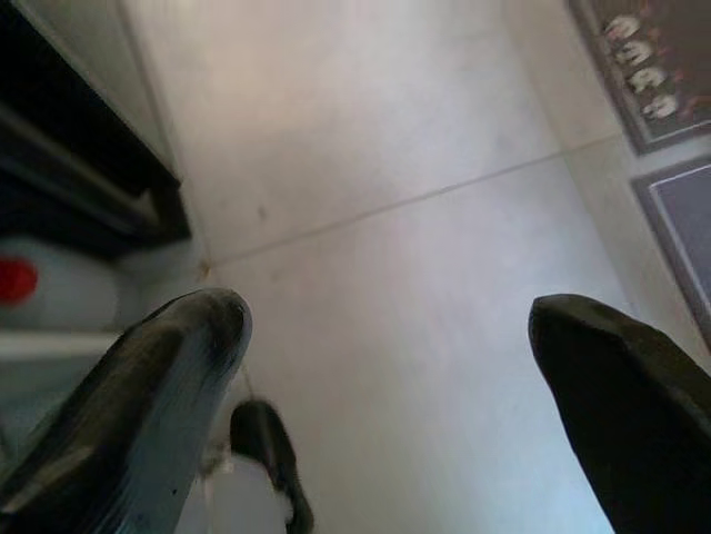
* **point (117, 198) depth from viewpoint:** 48.6 cm
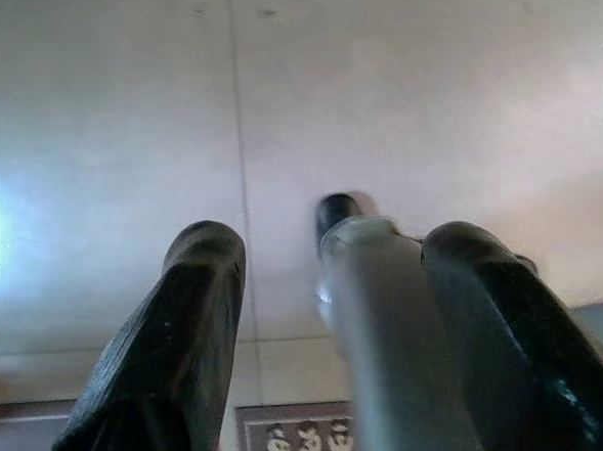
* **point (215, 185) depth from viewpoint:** 63.0 cm
